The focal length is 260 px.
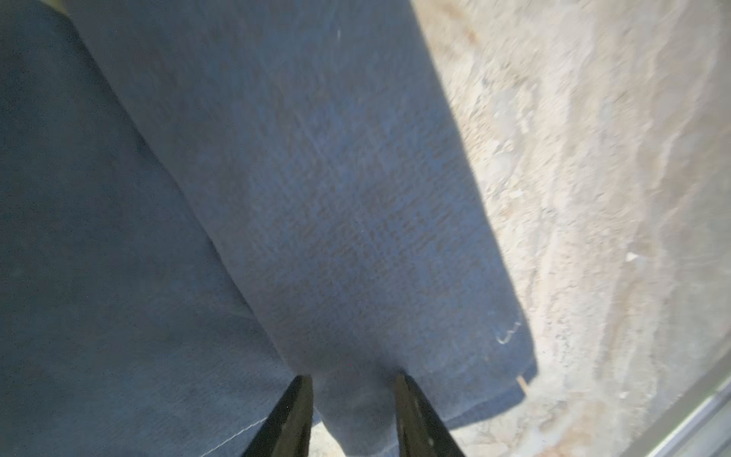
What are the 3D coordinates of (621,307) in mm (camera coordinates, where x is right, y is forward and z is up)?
(148, 144, -38)

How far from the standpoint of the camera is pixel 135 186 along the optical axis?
9.8 centimetres

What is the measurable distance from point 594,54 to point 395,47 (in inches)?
3.78

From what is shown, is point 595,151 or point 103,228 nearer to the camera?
point 103,228

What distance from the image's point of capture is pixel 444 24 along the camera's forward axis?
0.11 meters

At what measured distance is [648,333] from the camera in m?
0.15

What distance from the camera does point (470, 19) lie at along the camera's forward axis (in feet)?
0.35

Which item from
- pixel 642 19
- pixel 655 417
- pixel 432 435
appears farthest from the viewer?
pixel 655 417

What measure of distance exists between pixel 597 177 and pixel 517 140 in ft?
0.16

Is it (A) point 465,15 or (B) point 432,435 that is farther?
(A) point 465,15

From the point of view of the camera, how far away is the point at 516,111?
117mm

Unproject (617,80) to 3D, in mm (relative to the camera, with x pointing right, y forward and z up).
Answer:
(122, 121, 68)

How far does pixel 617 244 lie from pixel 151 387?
0.24 meters

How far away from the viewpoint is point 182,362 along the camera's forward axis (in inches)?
4.48

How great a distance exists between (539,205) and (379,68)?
9.8 cm

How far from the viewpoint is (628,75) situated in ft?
0.40

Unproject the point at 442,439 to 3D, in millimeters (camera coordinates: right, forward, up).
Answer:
(20, 62, -46)

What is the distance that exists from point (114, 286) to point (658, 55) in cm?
26.2

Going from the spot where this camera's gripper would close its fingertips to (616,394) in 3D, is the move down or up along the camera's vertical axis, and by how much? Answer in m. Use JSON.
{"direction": "down", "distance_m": 0.040}

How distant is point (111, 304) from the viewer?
4.15 inches

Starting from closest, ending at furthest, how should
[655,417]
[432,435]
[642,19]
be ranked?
[432,435], [642,19], [655,417]

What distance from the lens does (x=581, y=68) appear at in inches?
4.62

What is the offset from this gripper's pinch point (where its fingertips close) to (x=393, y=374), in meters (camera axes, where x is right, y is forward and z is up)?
(0.015, 0.018, -0.008)

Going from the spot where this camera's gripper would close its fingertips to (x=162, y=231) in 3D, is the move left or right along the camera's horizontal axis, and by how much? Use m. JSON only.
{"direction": "left", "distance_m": 0.079}

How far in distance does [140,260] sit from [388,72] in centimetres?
12.1

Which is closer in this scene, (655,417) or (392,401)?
(392,401)

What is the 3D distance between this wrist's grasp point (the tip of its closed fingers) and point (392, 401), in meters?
0.03
